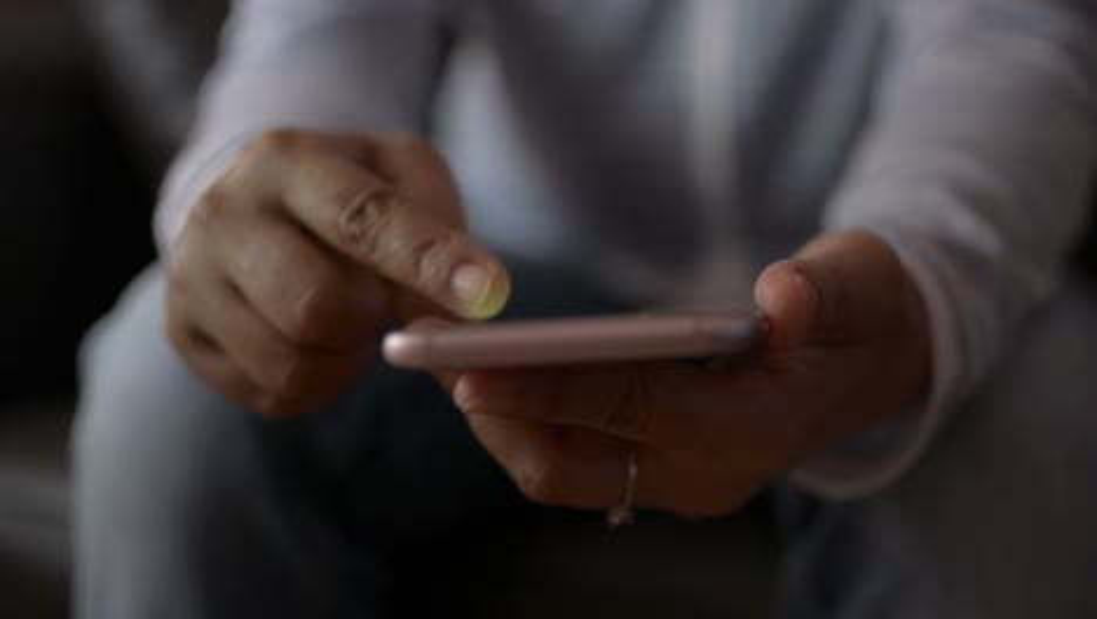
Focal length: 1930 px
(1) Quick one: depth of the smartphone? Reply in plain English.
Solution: Maybe 53.4 centimetres.
